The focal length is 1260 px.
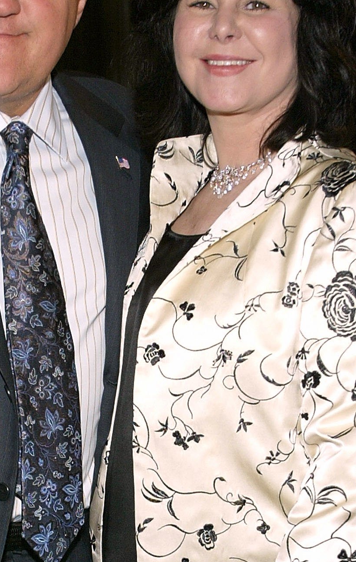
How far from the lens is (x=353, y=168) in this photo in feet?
5.59

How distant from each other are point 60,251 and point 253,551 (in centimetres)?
52

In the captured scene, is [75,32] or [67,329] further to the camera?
[75,32]

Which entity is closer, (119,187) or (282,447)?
(282,447)

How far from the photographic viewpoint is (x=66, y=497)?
1745 mm

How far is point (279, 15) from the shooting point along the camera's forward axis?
183 cm

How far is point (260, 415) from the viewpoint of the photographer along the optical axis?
5.53 ft

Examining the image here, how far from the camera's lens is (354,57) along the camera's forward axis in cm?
191

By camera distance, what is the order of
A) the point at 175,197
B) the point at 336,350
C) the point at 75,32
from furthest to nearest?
the point at 75,32 → the point at 175,197 → the point at 336,350

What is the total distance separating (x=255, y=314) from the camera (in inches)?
66.2

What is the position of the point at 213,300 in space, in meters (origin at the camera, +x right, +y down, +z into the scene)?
(0.05, 0.03, 1.71)

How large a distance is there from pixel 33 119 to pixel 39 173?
0.26 feet

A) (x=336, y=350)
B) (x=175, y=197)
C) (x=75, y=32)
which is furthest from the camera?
(x=75, y=32)

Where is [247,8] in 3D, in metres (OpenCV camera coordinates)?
(0.10, -0.38, 1.84)

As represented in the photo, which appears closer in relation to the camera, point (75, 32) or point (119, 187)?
point (119, 187)

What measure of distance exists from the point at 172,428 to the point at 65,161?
1.55 feet

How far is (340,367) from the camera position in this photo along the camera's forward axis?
1.58 meters

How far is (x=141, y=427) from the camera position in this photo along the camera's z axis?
1.72 metres

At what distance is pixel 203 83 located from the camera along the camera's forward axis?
1.86 meters

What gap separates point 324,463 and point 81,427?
41 cm

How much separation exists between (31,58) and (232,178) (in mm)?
339

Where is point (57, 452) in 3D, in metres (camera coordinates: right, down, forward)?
(-0.17, 0.24, 1.74)

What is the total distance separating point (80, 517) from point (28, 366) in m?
0.23
